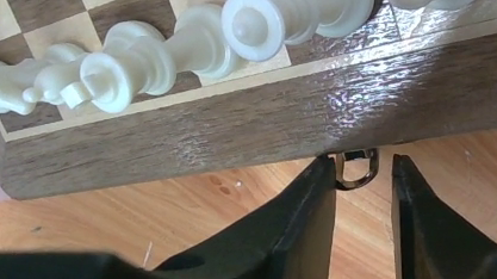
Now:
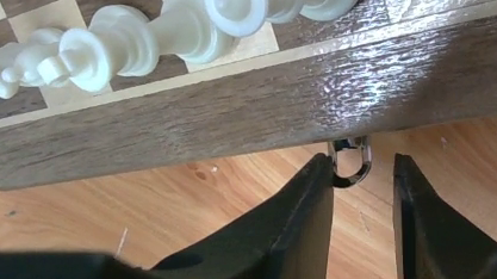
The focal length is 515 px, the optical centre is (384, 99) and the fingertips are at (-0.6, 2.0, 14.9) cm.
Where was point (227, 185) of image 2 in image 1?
[251, 200]
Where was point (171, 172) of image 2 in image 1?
[194, 186]
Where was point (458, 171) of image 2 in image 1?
[482, 182]
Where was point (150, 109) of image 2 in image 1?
[164, 121]
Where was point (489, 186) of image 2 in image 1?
out of view
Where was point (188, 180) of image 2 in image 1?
[212, 195]
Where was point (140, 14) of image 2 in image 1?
[155, 32]
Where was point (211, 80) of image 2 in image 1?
[224, 94]
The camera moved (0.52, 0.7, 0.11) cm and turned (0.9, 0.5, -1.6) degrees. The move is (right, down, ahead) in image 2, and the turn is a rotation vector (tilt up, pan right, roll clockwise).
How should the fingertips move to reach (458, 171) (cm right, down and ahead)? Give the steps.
Same point in image 1: (482, 182)
Lens distortion: small
With the camera's turn undone = (482, 182) rotated by (-0.9, -0.5, 1.6) degrees = (475, 193)
Parallax in y = 193 - 171 = 22 px
Pixels from centre = 193 - 99 = 94 px
Depth = (focal length * move down - pixels from centre * move ahead) / parallax = (515 * 0.7 - 94 * 0.11) / 22 = (360.5 - 10.34) / 22 = 350.16 / 22 = 15.9 cm
Right of the camera = (x - centre x) * depth / focal length = (458 - 384) * 15.9 / 515 = 2.3 cm
Down from the camera = (y - centre y) * depth / focal length = (171 - 99) * 15.9 / 515 = 2.2 cm
From the fingertips = (right, down, depth) - fingertips = (2.3, 2.2, 15.9) - (-0.6, 2.0, 14.9) = (2.9, 0.2, 1.0) cm
Would the fingertips close on that exact spot? maybe
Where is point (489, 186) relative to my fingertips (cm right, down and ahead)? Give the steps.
Same point in image 1: out of view, so can't triangulate
Depth by eye: about 15.1 cm
Right of the camera = (x - centre x) * depth / focal length = (489 - 384) * 15.1 / 515 = 3.1 cm
Down from the camera = (y - centre y) * depth / focal length = (186 - 99) * 15.1 / 515 = 2.6 cm
From the fingertips = (right, down, depth) - fingertips = (3.1, 2.6, 15.1) - (-0.6, 2.0, 14.9) = (3.7, 0.6, 0.2) cm
Would the fingertips close on that exact spot? maybe
